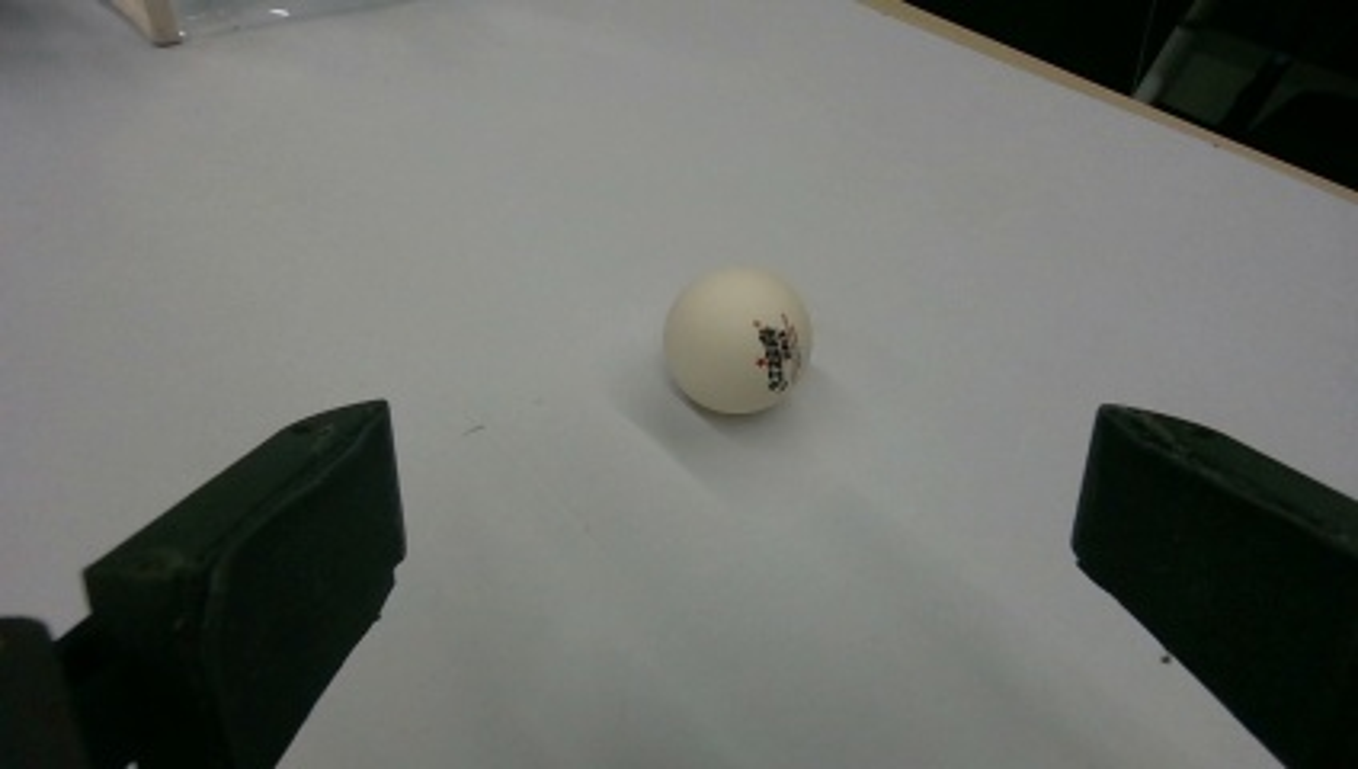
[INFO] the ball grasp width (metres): 0.038
